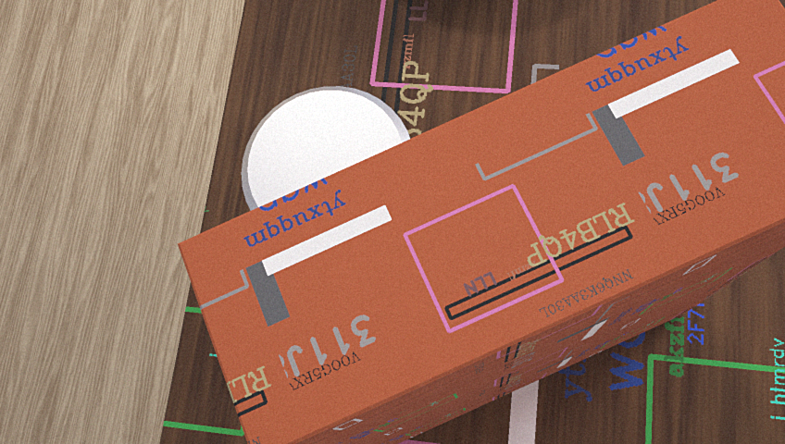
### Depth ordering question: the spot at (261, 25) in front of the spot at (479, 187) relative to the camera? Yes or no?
no

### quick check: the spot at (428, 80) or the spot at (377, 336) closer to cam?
the spot at (377, 336)

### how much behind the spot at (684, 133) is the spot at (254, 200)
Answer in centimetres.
12 cm

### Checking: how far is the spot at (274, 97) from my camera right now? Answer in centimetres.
45 cm

